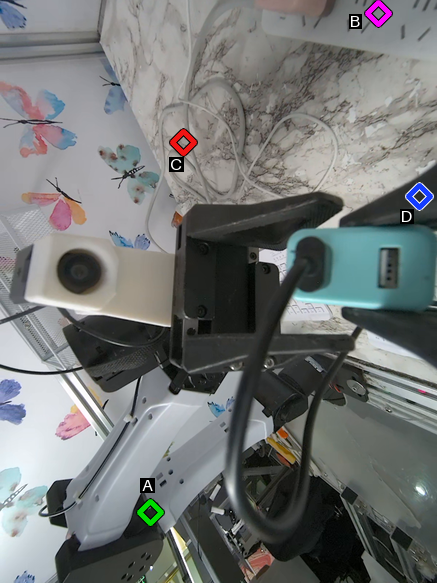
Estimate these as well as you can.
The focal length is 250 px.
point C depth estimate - 44.7 centimeters.
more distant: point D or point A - Point A.
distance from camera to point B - 16.5 centimeters.
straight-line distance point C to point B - 33.9 centimeters.
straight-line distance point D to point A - 39.8 centimeters.
